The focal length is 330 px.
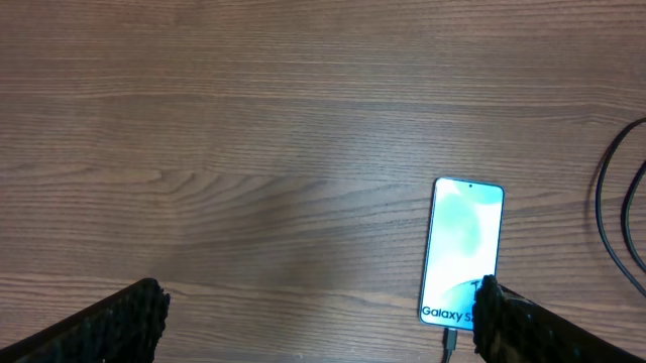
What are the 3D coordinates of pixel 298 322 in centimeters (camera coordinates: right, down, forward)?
(-2.8, 15.2, 35.6)

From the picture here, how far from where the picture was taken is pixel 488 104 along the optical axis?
0.371 m

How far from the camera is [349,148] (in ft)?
1.212

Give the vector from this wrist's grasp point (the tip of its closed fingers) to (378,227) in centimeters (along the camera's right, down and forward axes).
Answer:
(6.0, 1.6, 26.7)

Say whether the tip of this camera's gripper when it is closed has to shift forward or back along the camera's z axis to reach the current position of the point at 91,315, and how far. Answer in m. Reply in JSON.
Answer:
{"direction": "back", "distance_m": 0.026}

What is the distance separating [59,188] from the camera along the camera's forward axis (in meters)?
0.370

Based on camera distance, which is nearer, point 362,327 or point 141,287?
point 141,287

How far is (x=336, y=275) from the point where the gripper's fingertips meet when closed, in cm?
27.3

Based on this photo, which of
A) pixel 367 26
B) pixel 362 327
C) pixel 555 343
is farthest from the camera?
pixel 367 26

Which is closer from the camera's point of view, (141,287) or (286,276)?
(141,287)

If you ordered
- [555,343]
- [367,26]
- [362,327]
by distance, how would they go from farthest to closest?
[367,26]
[362,327]
[555,343]

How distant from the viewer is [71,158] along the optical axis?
14.68 inches

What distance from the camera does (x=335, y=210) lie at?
36.4 cm

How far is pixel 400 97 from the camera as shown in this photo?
0.373 metres

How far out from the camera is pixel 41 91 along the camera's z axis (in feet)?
1.246

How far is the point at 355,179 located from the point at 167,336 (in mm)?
269

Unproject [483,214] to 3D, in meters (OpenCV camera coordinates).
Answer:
(0.173, 0.035, 0.353)

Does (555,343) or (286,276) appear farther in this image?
(286,276)

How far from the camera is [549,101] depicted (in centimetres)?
37.1

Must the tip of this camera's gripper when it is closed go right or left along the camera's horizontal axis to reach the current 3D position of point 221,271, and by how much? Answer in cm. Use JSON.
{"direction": "left", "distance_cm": 11.2}

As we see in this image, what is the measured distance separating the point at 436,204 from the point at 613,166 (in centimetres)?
20.7

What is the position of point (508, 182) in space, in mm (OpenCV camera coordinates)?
(206, 0, 364)

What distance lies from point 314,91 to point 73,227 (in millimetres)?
313

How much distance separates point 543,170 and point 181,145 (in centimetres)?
41.0

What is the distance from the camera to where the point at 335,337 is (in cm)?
35.4

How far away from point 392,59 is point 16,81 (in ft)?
1.441

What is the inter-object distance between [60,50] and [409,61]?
0.410 meters
